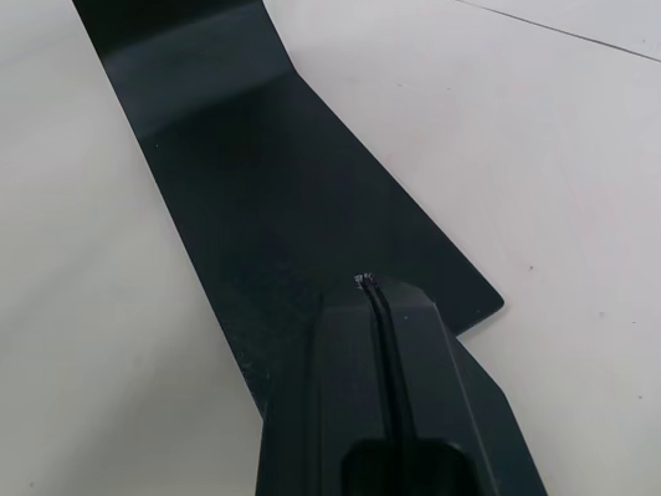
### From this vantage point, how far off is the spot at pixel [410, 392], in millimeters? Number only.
62

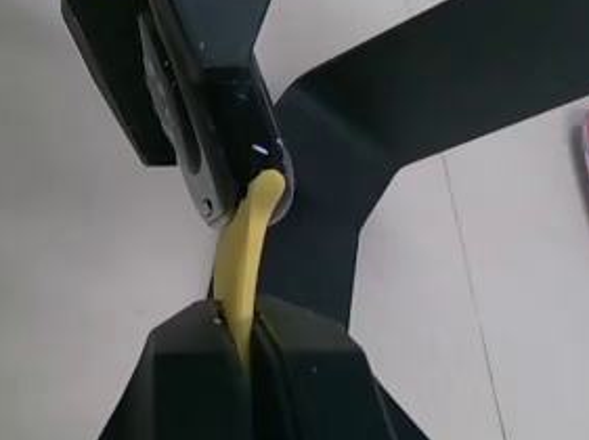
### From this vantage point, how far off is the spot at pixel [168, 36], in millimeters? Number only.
95

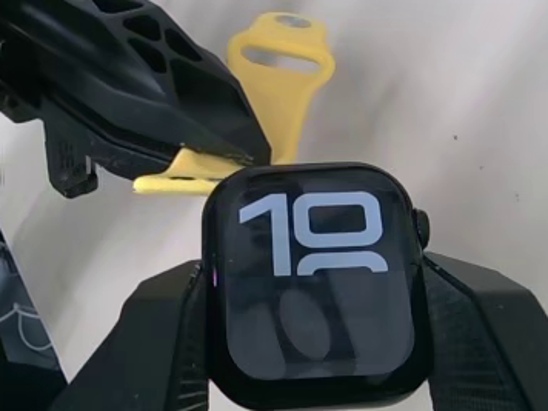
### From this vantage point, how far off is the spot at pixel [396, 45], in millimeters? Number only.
200

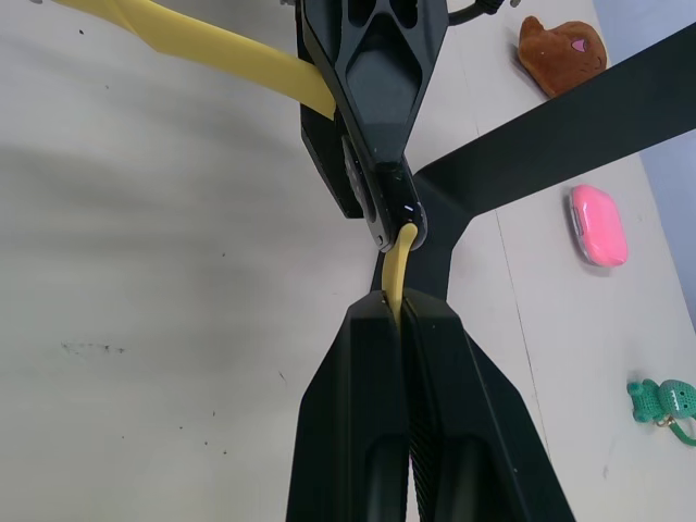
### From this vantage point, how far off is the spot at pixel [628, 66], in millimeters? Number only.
159

